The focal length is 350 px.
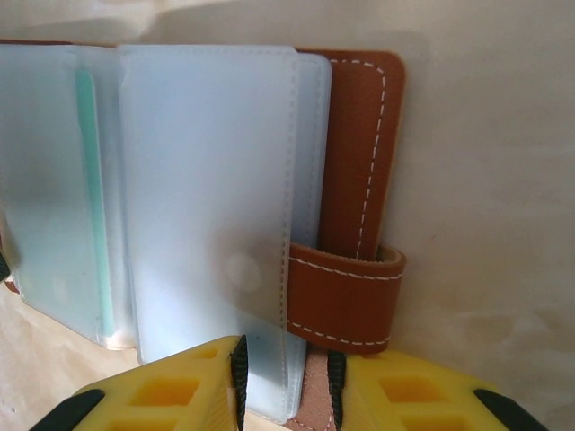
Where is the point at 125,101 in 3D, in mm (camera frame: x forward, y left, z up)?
(88, 41, 30)

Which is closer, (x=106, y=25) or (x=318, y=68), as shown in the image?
(x=318, y=68)

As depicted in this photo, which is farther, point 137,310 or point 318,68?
point 137,310

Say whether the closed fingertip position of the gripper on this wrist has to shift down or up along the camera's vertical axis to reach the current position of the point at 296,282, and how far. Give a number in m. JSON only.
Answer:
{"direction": "up", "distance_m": 0.021}

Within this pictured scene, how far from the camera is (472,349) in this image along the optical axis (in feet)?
0.262

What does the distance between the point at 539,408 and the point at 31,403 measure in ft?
0.760

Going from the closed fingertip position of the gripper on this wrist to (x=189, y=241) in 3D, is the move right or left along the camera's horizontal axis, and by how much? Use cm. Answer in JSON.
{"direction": "left", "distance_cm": 2.5}

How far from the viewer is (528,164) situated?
2.64 inches

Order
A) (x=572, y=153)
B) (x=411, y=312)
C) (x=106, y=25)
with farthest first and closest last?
(x=106, y=25)
(x=411, y=312)
(x=572, y=153)

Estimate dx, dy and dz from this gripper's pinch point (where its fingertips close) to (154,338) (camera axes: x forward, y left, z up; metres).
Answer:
(0.014, 0.041, -0.001)

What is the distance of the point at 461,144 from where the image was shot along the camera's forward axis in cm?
7.1

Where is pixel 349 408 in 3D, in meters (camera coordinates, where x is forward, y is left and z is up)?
(0.070, -0.012, -0.038)

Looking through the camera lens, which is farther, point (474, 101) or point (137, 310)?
point (137, 310)

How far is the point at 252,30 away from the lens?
8.5 centimetres

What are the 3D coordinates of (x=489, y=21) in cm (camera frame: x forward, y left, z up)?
(6.5, -3.7, 3.7)

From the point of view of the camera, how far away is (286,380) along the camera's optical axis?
8.9 cm

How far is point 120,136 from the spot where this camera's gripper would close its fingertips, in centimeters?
7.3

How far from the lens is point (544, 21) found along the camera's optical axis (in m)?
0.061

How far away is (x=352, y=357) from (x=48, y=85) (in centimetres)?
11.0

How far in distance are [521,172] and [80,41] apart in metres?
0.129

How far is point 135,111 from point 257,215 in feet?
0.135

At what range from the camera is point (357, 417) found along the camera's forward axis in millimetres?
63

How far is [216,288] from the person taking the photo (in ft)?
0.292

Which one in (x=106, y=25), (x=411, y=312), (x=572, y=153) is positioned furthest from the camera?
(x=106, y=25)

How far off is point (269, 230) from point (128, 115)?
4.7cm

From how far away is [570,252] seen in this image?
0.067m

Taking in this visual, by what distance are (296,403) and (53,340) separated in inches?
5.18
